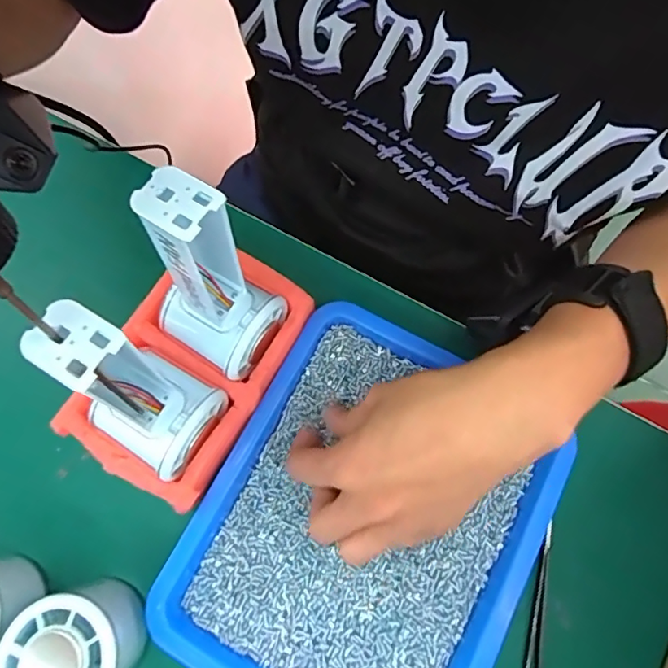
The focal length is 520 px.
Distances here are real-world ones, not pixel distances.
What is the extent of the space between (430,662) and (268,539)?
10.9cm

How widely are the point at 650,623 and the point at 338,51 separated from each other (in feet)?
1.24

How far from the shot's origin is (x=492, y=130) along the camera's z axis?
0.990ft

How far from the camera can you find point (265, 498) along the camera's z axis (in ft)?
1.05

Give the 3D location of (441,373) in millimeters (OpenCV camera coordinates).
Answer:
(51, 19, 256)

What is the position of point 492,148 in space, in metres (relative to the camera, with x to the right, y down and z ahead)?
(0.095, -0.112, 0.314)

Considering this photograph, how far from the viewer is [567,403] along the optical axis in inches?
9.65

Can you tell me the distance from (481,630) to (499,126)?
0.28 meters

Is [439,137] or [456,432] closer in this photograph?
[456,432]

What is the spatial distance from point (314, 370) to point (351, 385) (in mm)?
25

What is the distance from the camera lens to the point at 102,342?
186mm

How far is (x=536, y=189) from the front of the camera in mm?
324

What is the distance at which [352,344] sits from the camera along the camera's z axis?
1.107 feet

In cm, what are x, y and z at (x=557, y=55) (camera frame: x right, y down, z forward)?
(10.3, -12.8, 23.8)

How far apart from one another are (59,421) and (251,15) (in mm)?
257

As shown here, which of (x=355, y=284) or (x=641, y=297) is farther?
(x=355, y=284)

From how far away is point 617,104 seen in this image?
0.25m

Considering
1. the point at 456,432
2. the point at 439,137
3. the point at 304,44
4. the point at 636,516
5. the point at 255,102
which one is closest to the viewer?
the point at 456,432

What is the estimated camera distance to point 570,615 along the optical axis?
0.37 m

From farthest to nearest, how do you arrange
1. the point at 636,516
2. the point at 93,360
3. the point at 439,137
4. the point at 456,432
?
the point at 636,516 → the point at 439,137 → the point at 456,432 → the point at 93,360

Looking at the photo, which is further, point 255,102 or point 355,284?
point 255,102

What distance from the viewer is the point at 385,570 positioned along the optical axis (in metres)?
0.31

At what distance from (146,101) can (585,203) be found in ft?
1.91
